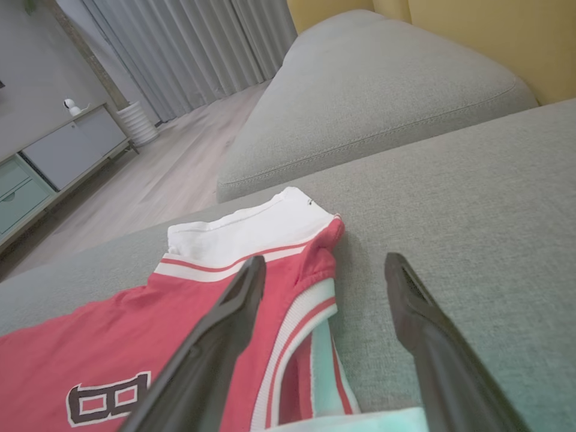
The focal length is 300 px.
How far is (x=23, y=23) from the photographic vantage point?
2545mm

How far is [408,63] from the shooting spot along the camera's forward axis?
56.8 centimetres

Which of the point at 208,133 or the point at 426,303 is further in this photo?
the point at 208,133

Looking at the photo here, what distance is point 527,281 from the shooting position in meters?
0.130

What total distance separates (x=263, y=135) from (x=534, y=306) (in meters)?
0.523

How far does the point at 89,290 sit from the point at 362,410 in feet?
0.987

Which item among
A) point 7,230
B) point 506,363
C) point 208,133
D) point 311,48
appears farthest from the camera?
point 208,133

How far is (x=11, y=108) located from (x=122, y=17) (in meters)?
1.630

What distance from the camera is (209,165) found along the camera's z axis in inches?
71.10

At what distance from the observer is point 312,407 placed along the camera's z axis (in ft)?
0.385

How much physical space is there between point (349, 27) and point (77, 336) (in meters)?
1.472

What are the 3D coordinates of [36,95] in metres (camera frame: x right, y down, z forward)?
(-1.908, -0.912, 2.465)

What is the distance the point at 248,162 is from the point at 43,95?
9.257 feet

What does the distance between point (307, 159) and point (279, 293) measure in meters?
0.345

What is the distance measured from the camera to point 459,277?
0.479 feet

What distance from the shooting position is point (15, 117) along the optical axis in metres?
2.266

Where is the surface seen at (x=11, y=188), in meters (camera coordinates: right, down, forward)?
(-1.630, -0.162, 1.892)

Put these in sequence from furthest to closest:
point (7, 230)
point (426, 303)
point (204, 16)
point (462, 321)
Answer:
point (204, 16) → point (7, 230) → point (462, 321) → point (426, 303)

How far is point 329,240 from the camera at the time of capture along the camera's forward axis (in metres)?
0.177

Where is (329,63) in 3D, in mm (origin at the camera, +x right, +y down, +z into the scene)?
(115, -414, 832)

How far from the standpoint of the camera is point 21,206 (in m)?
1.916

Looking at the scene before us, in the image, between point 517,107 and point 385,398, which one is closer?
point 385,398
